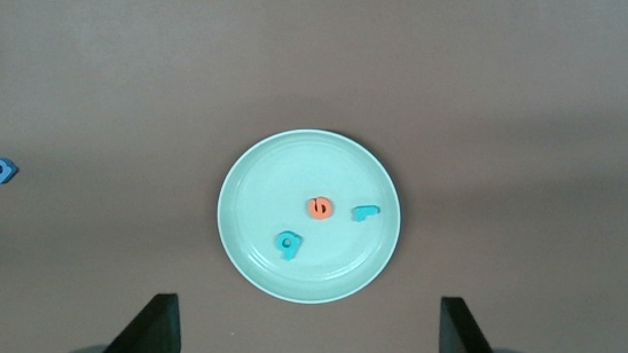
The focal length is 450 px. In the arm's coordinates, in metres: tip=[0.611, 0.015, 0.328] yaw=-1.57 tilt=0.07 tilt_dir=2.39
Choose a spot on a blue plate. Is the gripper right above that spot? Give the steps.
Blue plate: at (311, 214)
Spot straight below the gripper: (343, 152)
Gap right in the image ≈ -0.037 m
Gap up in the image ≈ -0.072 m
Image right, in the arm's axes = (cos(yaw), sin(yaw)) = (cos(-1.57), sin(-1.57)) = (0.001, -1.000)
Image up, in the arm's axes = (-sin(yaw), cos(yaw)) = (1.000, 0.001)
Move = gap right · image right + gap up · image up = -0.037 · (0.001, -1.000) + (-0.072) · (1.000, 0.001) = (-0.072, 0.037) m
Goal = tip + move = (0.611, 0.015) + (-0.072, 0.037) = (0.539, 0.052) m
Distance to move = √((-0.072)² + 0.037²) = 0.081 m
Lined up (within 0.02 m)? 0.081 ≥ 0.02, so no
